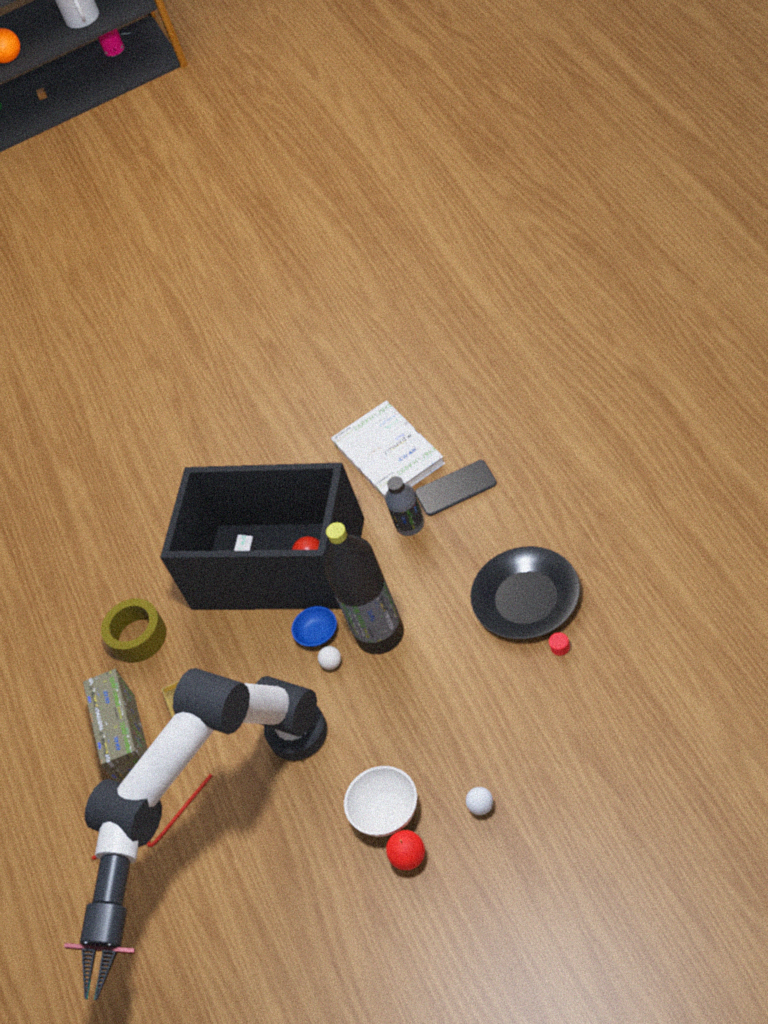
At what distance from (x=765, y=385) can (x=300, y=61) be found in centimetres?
156.4

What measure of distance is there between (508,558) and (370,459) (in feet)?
1.20

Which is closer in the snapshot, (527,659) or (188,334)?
(527,659)

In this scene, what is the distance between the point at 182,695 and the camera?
2197 millimetres

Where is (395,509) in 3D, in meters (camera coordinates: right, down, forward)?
(0.021, -0.004, 2.643)

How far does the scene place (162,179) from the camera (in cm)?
349.3

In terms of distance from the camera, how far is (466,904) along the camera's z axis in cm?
226.2

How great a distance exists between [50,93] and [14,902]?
2.20 meters

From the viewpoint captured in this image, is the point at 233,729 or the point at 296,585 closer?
the point at 233,729

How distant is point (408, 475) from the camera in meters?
2.76

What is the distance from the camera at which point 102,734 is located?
8.148ft

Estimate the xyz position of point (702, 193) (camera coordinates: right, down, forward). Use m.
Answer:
(0.658, -0.658, 3.058)

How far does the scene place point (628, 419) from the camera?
275.0 cm

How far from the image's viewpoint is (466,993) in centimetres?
218.0

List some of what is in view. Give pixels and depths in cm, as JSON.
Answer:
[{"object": "bottle", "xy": [403, 507], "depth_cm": 263.7}]

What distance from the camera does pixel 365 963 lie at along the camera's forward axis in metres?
2.24

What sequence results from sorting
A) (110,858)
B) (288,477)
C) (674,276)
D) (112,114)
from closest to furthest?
(110,858) → (288,477) → (674,276) → (112,114)

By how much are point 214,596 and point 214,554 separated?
0.13 meters
